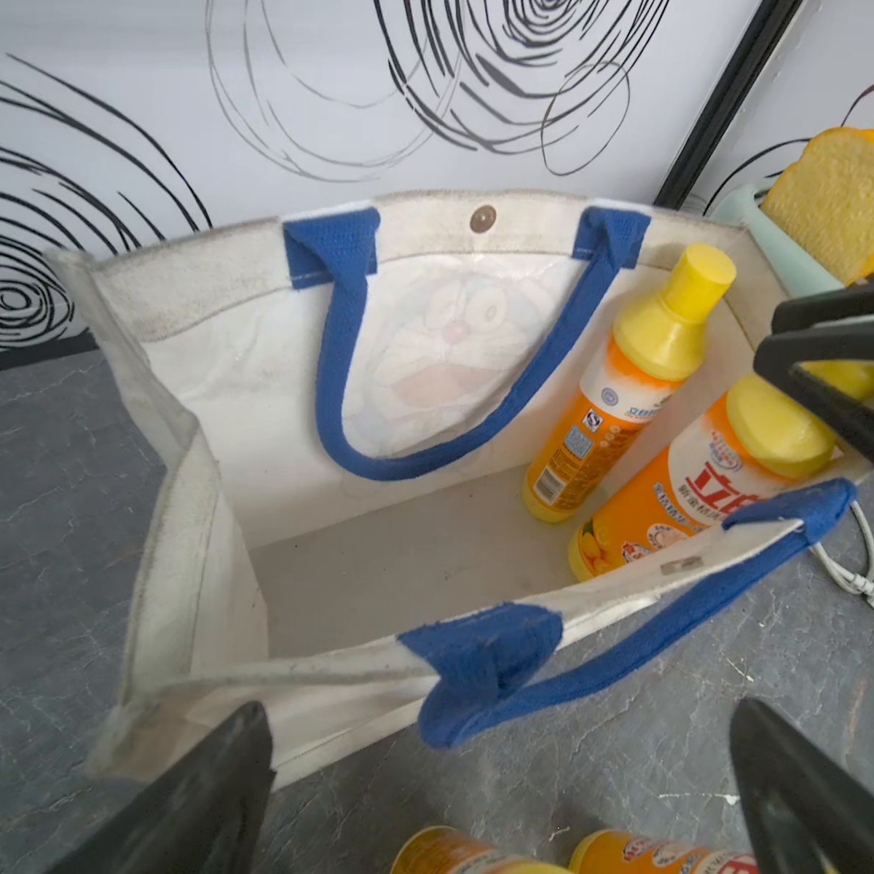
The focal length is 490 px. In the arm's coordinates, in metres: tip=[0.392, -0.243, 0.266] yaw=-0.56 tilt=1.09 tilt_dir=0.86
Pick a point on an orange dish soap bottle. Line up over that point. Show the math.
Orange dish soap bottle: pixel (676, 500)
Going straight down, the gripper lands at: (384, 775)
Offset right in the picture ≈ 0.134 m
Offset up in the picture ≈ 0.116 m
Picture right, in the arm's axes = (cos(yaw), sin(yaw)) = (cos(-0.56), sin(-0.56)) = (0.847, -0.531)
Picture up, in the arm's axes = (-sin(yaw), cos(yaw)) = (0.531, 0.847)
Move = offset right * picture right + offset up * picture up = 0.134 * (0.847, -0.531) + 0.116 * (0.531, 0.847) = (0.175, 0.027) m
New position = tip + move = (0.392, -0.243) + (0.175, 0.027) = (0.567, -0.216) m
Distance to move = sqrt(0.175^2 + 0.027^2) = 0.177 m
Lined up already (within 0.02 m)? 0.177 >= 0.02, so no
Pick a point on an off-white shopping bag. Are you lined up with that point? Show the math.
Off-white shopping bag: pixel (199, 355)
Going straight down, the gripper lands at: (384, 775)
Offset right in the picture ≈ -0.099 m
Offset up in the picture ≈ 0.117 m
Picture right, in the arm's axes = (cos(yaw), sin(yaw)) = (cos(-0.56), sin(-0.56)) = (0.847, -0.531)
Picture up, in the arm's axes = (-sin(yaw), cos(yaw)) = (0.531, 0.847)
Move = offset right * picture right + offset up * picture up = -0.099 * (0.847, -0.531) + 0.117 * (0.531, 0.847) = (-0.022, 0.152) m
New position = tip + move = (0.392, -0.243) + (-0.022, 0.152) = (0.370, -0.091) m
Distance to move = sqrt((-0.022)^2 + 0.152^2) = 0.154 m
Lined up (within 0.02 m)? 0.154 >= 0.02, so no
